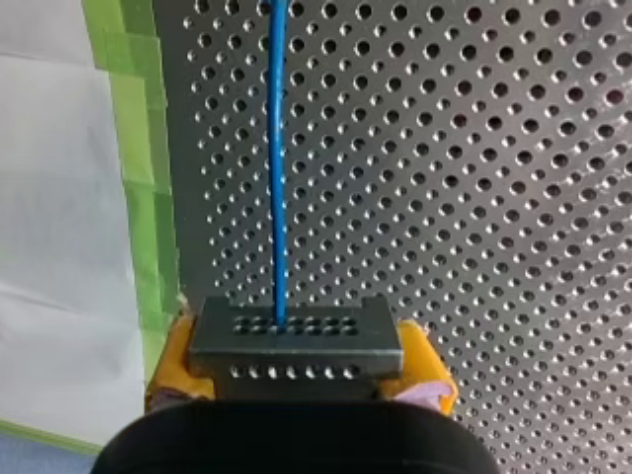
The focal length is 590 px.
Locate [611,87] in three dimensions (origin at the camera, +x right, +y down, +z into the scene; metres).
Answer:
(0.161, -0.081, 0.337)

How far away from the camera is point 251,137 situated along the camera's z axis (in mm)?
405

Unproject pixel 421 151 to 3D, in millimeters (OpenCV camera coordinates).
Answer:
(67, -55, 385)

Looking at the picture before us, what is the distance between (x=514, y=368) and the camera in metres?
0.451

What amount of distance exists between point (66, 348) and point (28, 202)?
0.166 m

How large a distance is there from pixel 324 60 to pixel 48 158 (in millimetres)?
242

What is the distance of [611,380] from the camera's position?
43.6 cm

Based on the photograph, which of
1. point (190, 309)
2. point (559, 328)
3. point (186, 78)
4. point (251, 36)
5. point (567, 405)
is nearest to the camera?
point (251, 36)

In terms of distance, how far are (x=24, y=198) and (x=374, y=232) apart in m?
0.301

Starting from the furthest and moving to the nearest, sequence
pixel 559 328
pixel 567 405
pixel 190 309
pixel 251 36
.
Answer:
pixel 190 309
pixel 567 405
pixel 559 328
pixel 251 36

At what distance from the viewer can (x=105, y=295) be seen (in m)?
0.525

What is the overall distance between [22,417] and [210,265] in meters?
0.372

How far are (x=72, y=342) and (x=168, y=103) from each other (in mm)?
296

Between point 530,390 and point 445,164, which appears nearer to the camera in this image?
point 445,164

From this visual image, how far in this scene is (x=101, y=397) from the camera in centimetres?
60.5

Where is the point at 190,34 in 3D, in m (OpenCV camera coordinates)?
(-0.080, -0.128, 0.378)

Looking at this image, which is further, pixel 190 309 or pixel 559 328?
pixel 190 309

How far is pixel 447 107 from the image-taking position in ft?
1.201

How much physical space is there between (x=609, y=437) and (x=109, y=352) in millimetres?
437

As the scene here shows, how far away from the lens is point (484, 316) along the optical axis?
43.4 centimetres

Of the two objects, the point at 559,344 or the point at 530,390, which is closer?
the point at 559,344

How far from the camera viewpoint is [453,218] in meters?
0.400

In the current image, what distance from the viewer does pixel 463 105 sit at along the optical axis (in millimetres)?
360
